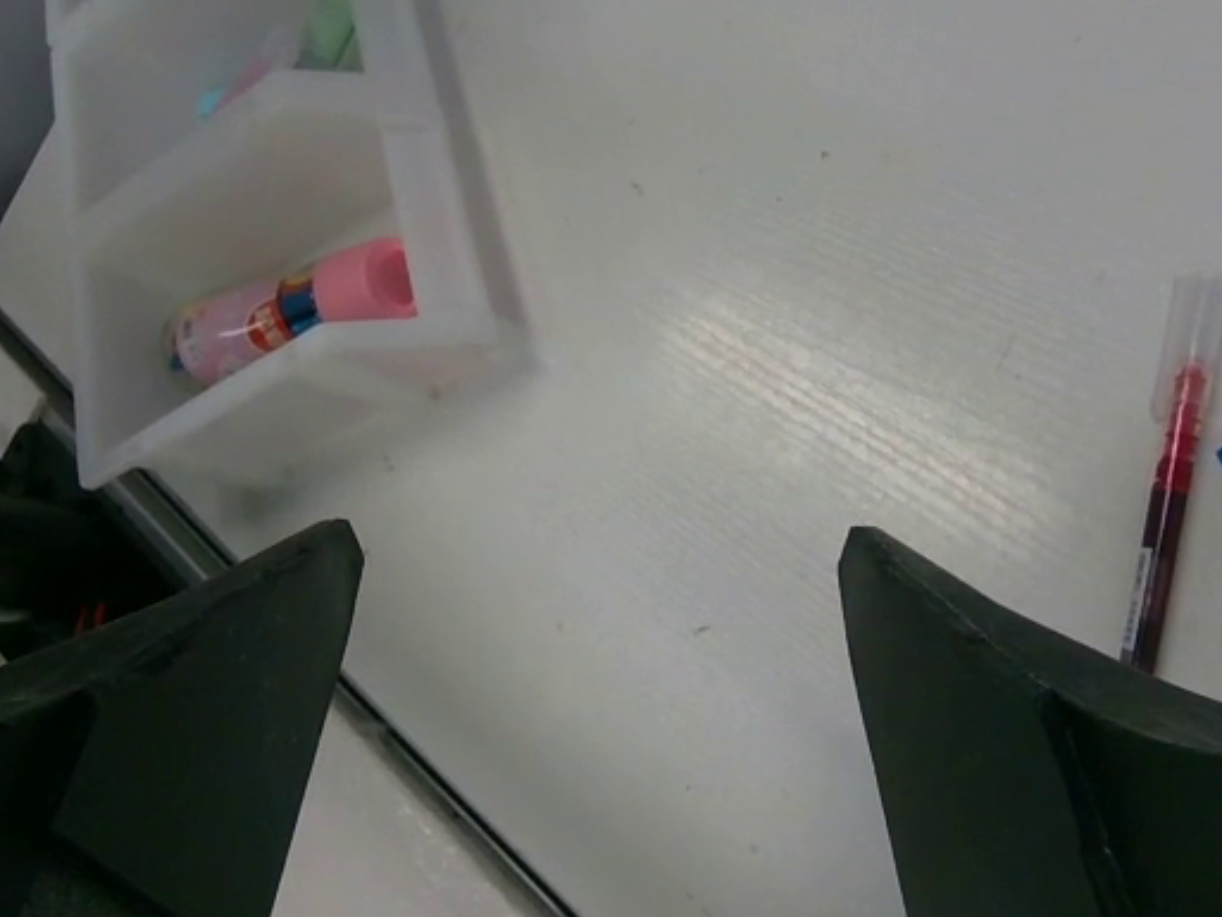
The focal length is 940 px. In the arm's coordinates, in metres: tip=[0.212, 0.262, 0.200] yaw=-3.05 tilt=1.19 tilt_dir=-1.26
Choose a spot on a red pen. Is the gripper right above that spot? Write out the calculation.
Red pen: pixel (1199, 296)
Where the gripper would land: (881, 618)
Gap right in the picture ≈ 0.103 m
Gap up in the picture ≈ 0.092 m
Picture right, in the arm's axes = (cos(yaw), sin(yaw)) = (cos(-3.05), sin(-3.05)) = (-0.996, -0.091)
Picture up, in the arm's axes = (-sin(yaw), cos(yaw)) = (0.091, -0.996)
Move = gap right · picture right + gap up · picture up = 0.103 · (-0.996, -0.091) + 0.092 · (0.091, -0.996) = (-0.094, -0.101) m
New position = tip + move = (0.212, 0.262) + (-0.094, -0.101) = (0.118, 0.161) m
Length of the move = √((-0.094)² + (-0.101)²) = 0.138 m
Lined up (within 0.02 m)? 0.138 ≥ 0.02, so no
